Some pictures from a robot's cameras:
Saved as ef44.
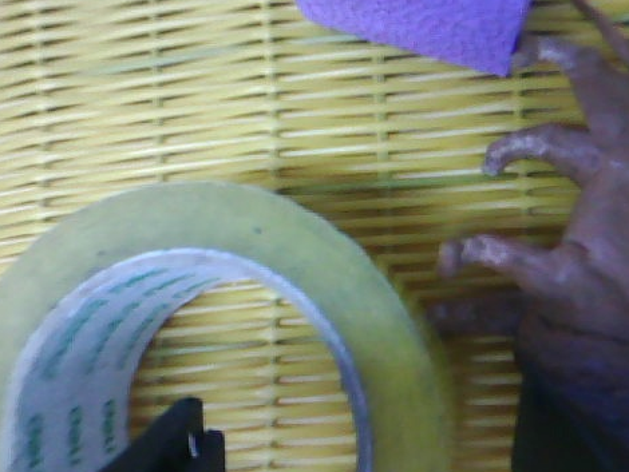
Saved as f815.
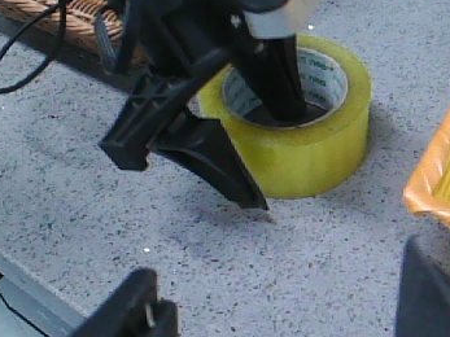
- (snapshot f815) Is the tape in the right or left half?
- right
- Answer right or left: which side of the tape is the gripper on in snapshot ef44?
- right
